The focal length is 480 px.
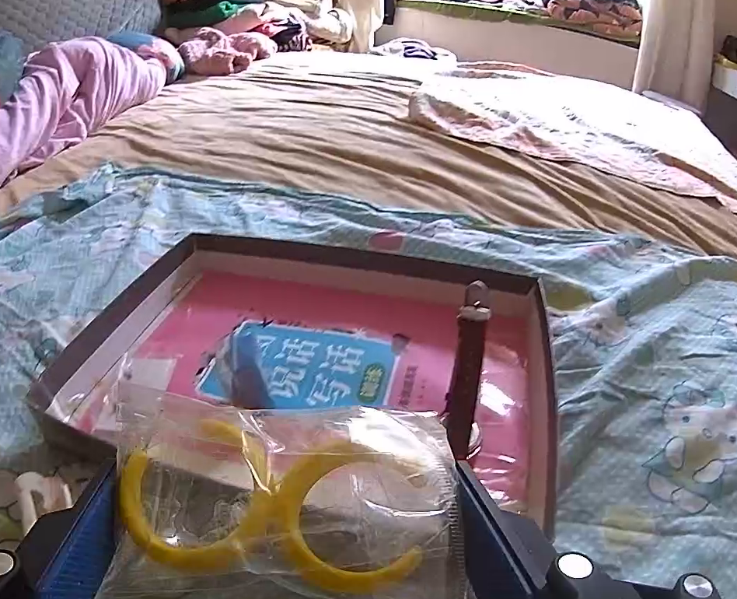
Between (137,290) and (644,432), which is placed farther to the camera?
(137,290)

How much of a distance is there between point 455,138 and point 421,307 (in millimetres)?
461

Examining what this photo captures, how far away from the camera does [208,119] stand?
902mm

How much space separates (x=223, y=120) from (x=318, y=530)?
93.8cm

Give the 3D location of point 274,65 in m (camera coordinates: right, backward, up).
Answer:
(-0.285, -1.459, 0.797)

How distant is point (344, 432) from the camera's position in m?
0.110

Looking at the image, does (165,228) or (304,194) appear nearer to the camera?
(165,228)

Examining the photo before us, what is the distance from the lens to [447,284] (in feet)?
1.244

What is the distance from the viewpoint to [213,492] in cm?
9.5

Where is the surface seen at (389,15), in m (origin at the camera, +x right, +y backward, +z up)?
(0.185, -2.423, 1.639)

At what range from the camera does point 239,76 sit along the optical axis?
1.319 metres

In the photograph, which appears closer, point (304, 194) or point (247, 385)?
point (247, 385)

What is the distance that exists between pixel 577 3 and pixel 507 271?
105.66 inches

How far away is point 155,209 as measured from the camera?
0.537 metres

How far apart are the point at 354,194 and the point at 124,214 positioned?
29.0cm

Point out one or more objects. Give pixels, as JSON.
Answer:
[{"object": "clear plastic bag", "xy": [290, 501]}]

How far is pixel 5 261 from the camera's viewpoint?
1.453 ft

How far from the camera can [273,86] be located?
117.5cm
